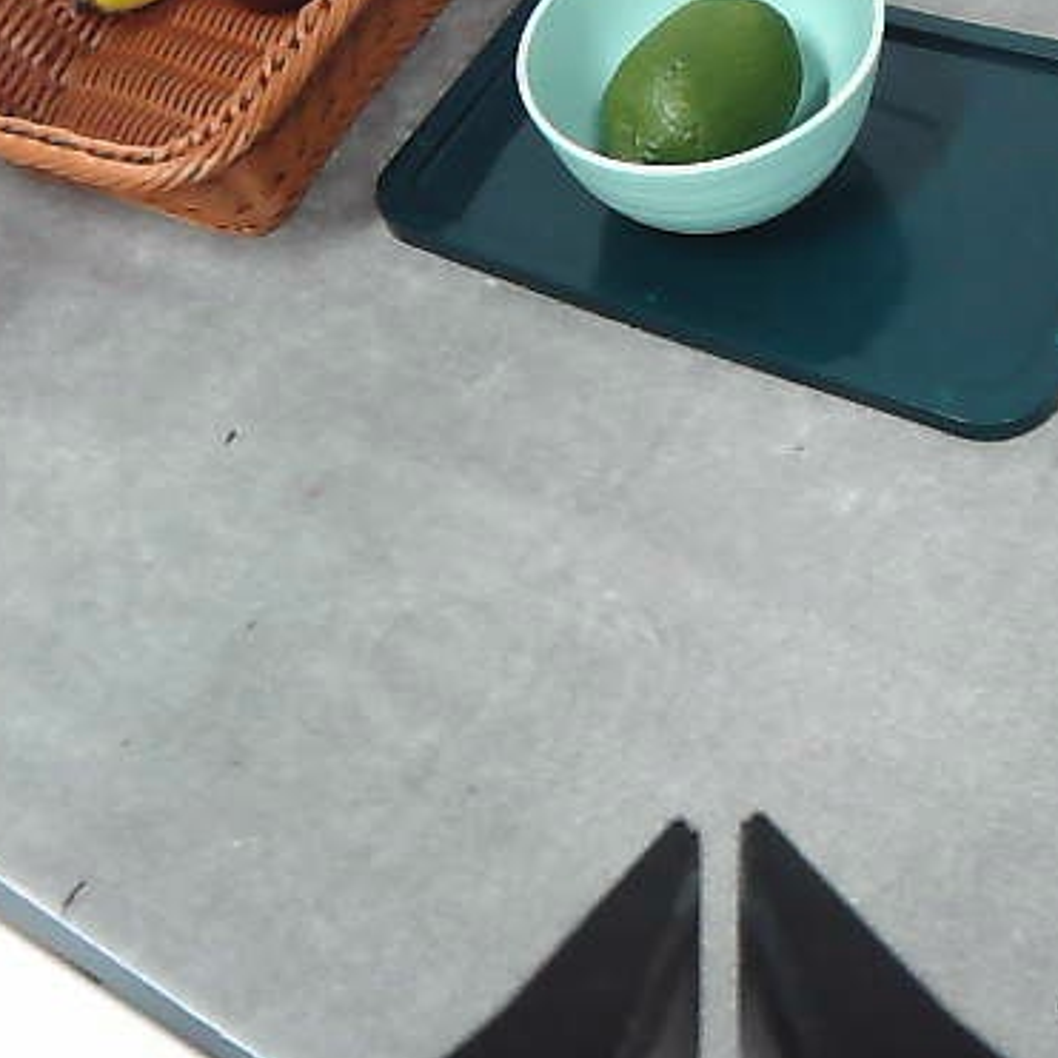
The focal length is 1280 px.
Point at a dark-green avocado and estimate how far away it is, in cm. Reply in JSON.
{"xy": [705, 86], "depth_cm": 41.0}
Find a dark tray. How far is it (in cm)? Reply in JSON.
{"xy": [939, 286], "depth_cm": 42.1}
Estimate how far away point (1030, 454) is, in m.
0.389
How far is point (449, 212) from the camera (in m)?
0.476
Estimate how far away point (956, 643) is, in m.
0.363
